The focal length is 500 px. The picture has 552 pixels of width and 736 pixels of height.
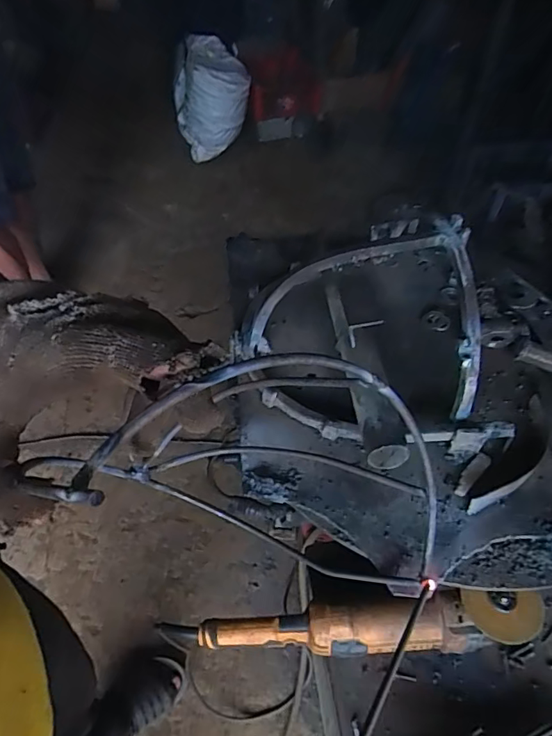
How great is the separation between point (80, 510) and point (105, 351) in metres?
1.209

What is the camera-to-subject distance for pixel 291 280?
1.380ft

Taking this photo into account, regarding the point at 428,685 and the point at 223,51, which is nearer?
the point at 428,685

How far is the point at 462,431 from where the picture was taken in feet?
1.260

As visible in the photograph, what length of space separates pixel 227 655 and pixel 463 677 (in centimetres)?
62.5

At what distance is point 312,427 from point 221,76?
2255 mm

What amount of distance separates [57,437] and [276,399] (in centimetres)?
118.3

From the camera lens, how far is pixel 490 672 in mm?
582

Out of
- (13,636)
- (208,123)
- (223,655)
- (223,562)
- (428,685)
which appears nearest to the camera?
(13,636)

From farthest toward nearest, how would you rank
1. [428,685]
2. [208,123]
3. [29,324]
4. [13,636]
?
1. [208,123]
2. [428,685]
3. [13,636]
4. [29,324]

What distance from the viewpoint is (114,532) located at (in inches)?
48.94

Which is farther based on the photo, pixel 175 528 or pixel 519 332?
pixel 175 528

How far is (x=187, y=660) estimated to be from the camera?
1048 millimetres

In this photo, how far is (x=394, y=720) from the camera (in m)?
0.552

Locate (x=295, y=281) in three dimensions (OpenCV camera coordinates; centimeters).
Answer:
(1.7, -7.4, 42.4)

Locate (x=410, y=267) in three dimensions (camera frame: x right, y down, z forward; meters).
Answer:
(0.160, -0.119, 0.587)

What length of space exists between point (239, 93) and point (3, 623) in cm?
241.1

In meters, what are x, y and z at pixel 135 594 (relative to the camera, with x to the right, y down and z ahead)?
(-0.325, 0.525, 1.146)

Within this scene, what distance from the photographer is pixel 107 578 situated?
3.848 feet

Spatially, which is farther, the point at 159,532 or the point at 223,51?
the point at 223,51

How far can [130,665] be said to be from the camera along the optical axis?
102.9cm

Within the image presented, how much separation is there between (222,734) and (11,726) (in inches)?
35.23

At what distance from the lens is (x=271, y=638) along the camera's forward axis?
0.578 metres
